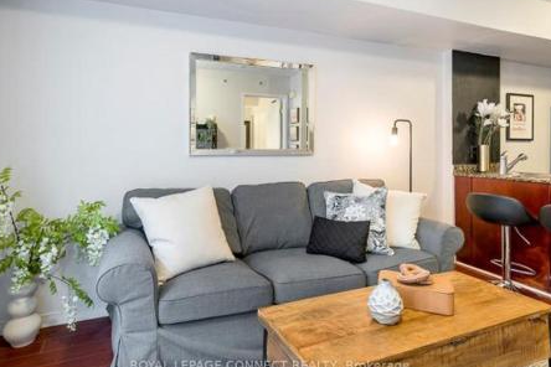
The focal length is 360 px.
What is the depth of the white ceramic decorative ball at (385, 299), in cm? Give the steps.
Edges: (385, 278), (385, 325)
True span ≈ 17.6 cm
Span in pixels = 325 - 278 = 47 px
Distance from the camera = focal length * true span / span in pixels = 360 * 17.6 / 47 = 134.8 cm
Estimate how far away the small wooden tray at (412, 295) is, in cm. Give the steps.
Edges: (378, 280), (454, 291)
True span ≈ 31.8 cm
Span in pixels = sqrt((454 - 378)^2 + (291 - 280)^2) = 77 px
Distance from the camera = focal length * true span / span in pixels = 360 * 31.8 / 77 = 148.7 cm
